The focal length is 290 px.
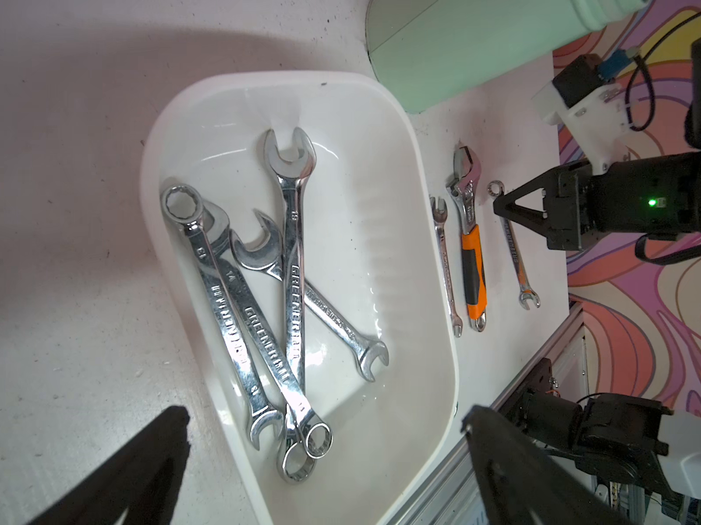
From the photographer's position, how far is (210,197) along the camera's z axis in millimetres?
173

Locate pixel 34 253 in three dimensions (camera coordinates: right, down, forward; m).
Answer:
(-0.147, -0.004, 0.124)

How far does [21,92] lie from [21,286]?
8.2 cm

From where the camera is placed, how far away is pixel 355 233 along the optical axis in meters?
0.249

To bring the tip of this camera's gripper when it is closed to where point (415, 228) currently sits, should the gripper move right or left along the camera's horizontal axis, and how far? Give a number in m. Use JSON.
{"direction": "right", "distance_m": 0.054}

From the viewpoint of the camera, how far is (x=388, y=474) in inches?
8.33

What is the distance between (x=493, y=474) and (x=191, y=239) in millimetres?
167

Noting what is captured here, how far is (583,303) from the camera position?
64.6 centimetres

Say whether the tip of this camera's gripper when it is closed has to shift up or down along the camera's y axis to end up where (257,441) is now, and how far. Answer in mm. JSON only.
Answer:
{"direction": "down", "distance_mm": 64}

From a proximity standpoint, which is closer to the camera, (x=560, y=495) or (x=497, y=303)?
(x=560, y=495)

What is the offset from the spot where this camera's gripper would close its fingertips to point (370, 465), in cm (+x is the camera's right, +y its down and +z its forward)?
(2.2, 9.0, 12.3)

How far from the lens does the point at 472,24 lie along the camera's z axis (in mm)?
208

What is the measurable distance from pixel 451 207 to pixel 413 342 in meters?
0.161

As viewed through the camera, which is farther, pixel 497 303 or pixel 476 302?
pixel 497 303

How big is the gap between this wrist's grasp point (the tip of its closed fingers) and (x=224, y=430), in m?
0.056

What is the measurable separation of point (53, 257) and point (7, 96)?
0.068m

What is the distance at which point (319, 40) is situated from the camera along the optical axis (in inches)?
8.65

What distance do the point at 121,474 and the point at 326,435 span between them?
173 millimetres

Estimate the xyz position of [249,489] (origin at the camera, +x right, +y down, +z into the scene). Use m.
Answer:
(-0.048, 0.099, 0.135)

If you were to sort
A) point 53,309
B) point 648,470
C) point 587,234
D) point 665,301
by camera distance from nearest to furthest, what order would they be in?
1. point 53,309
2. point 587,234
3. point 648,470
4. point 665,301

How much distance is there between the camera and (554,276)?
54.5 centimetres

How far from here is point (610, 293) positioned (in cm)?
61.0

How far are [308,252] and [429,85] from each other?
0.170 meters

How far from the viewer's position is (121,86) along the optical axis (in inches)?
5.60

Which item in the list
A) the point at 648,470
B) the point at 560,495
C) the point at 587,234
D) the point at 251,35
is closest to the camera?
the point at 560,495

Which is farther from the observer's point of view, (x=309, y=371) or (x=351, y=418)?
(x=351, y=418)

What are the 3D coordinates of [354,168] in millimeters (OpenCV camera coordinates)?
(2, -72, 237)
